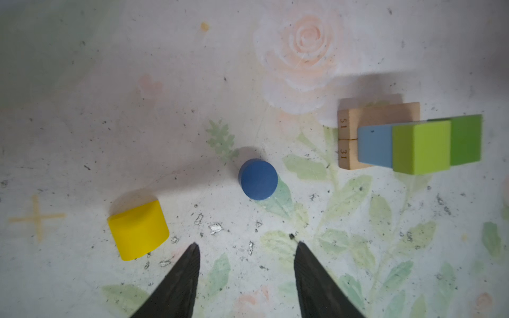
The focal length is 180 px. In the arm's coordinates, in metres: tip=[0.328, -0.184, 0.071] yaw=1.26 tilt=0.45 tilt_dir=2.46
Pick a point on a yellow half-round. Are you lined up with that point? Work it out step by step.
Yellow half-round: pixel (138, 226)
Where the gripper would land: (234, 212)
Offset right in the picture ≈ -0.069 m
Offset up in the picture ≈ 0.001 m
Picture right, in the arm's axes = (cos(yaw), sin(yaw)) = (cos(1.26), sin(1.26)) = (0.306, 0.952)
Picture up, in the arm's axes = (-sin(yaw), cos(yaw)) = (-0.952, 0.306)
Move = offset right × picture right + offset up × picture up = -0.069 × (0.306, 0.952) + 0.001 × (-0.952, 0.306) = (-0.022, -0.065) m
New position = tip + move = (0.328, -0.184) + (-0.022, -0.065) = (0.306, -0.249) m
Distance to move = √((-0.022)² + (-0.065)²) = 0.069 m
Lined up (within 0.02 m)? 0.069 ≥ 0.02, so no
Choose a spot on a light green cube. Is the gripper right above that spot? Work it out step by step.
Light green cube: pixel (421, 139)
Where the gripper would land: (234, 212)
Offset right in the picture ≈ 0.110 m
Offset up in the picture ≈ 0.056 m
Picture right, in the arm's axes = (cos(yaw), sin(yaw)) = (cos(1.26), sin(1.26)) = (0.306, 0.952)
Picture up, in the arm's axes = (-sin(yaw), cos(yaw)) = (-0.952, 0.306)
Move = offset right × picture right + offset up × picture up = 0.110 × (0.306, 0.952) + 0.056 × (-0.952, 0.306) = (-0.020, 0.122) m
New position = tip + move = (0.328, -0.184) + (-0.020, 0.122) = (0.308, -0.062) m
Distance to move = √((-0.020)² + 0.122²) = 0.124 m
Lined up (within 0.02 m)? 0.124 ≥ 0.02, so no
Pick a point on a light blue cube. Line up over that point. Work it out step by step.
Light blue cube: pixel (375, 136)
Where the gripper would land: (234, 212)
Offset right in the picture ≈ 0.105 m
Offset up in the picture ≈ 0.060 m
Picture right, in the arm's axes = (cos(yaw), sin(yaw)) = (cos(1.26), sin(1.26)) = (0.306, 0.952)
Picture up, in the arm's axes = (-sin(yaw), cos(yaw)) = (-0.952, 0.306)
Move = offset right × picture right + offset up × picture up = 0.105 × (0.306, 0.952) + 0.060 × (-0.952, 0.306) = (-0.025, 0.118) m
New position = tip + move = (0.328, -0.184) + (-0.025, 0.118) = (0.303, -0.066) m
Distance to move = √((-0.025)² + 0.118²) = 0.121 m
Already lined up (within 0.02 m)? 0.121 ≥ 0.02, so no
